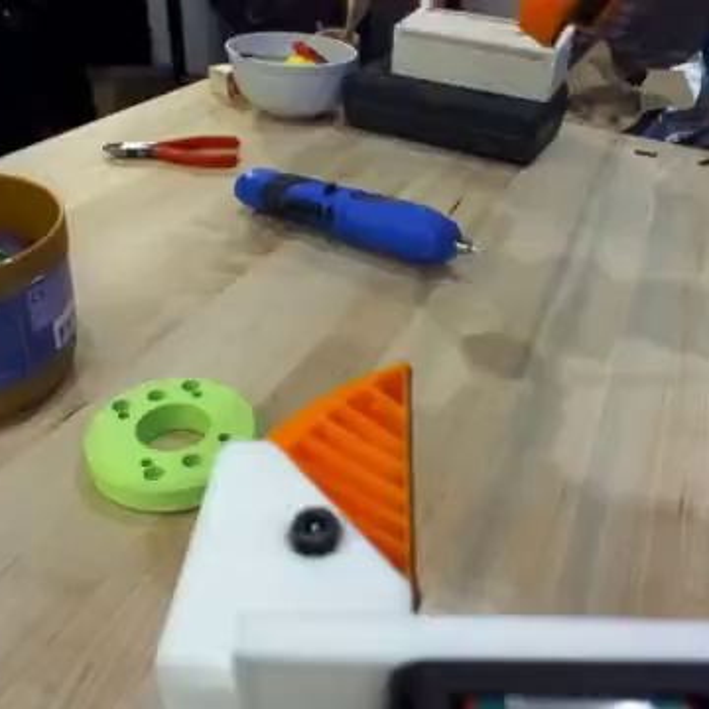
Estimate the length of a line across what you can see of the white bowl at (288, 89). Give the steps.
Physical size ≈ 12.1 cm
Edges: (235, 74), (343, 74)
Size in pixels = 343 − 235 = 108 px
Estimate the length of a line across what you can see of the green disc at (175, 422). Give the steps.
Physical size ≈ 8.5 cm
Edges: (114, 499), (209, 381)
Size in pixels = √((209 − 114)² + (499 − 381)²) = 151 px
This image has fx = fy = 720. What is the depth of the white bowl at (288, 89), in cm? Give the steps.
Distance = focal length × physical size / size in pixels = 720 × 12.1 / 108 = 80.7 cm
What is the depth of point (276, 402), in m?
0.434
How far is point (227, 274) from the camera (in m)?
0.552
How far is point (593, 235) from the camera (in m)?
0.666
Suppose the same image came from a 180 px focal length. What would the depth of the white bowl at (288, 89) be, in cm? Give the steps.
Distance = focal length × physical size / size in pixels = 180 × 12.1 / 108 = 20.2 cm
